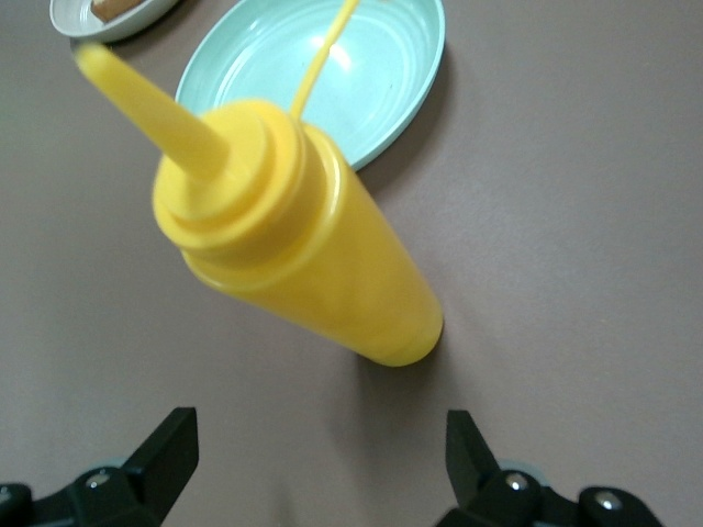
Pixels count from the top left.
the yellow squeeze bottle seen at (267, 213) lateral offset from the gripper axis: Left: 0.7 centimetres
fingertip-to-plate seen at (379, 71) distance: 22.5 centimetres
